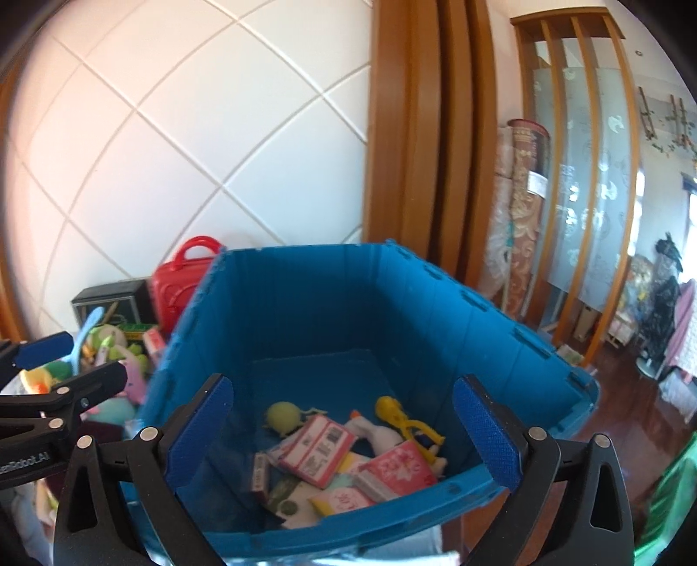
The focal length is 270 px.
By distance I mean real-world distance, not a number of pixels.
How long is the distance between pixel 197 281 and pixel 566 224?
1469mm

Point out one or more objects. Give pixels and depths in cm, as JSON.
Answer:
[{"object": "blue crate", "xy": [313, 305], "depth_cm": 64.3}, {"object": "cartons", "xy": [317, 451], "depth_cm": 36.4}]

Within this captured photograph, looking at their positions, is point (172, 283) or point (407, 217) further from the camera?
point (407, 217)

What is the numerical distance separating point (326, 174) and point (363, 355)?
0.55 meters

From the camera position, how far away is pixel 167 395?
17.2cm

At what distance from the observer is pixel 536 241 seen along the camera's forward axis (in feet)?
3.05

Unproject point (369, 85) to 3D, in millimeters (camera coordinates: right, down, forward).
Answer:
(78, -630, 612)

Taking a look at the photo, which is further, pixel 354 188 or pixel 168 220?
pixel 354 188

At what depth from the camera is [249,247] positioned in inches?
30.97

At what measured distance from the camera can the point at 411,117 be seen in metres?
0.65

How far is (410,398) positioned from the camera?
1.669ft

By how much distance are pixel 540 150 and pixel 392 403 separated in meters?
1.13

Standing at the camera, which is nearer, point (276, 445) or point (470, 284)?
point (276, 445)

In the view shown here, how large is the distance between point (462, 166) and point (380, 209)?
0.32 metres

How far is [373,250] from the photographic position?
635 mm

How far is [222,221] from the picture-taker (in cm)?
72.5

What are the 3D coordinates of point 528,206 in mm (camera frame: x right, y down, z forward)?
(759, -372, 864)

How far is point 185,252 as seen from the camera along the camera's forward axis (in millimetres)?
624
